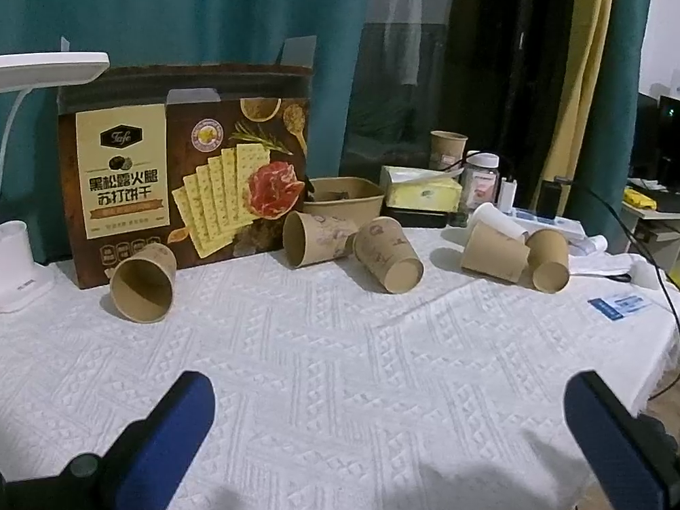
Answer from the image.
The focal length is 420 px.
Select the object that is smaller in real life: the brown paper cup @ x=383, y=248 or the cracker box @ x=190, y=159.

the brown paper cup

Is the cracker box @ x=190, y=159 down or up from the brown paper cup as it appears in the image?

up

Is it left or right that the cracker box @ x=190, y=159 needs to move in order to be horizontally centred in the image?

right

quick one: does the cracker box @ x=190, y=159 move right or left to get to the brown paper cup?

right

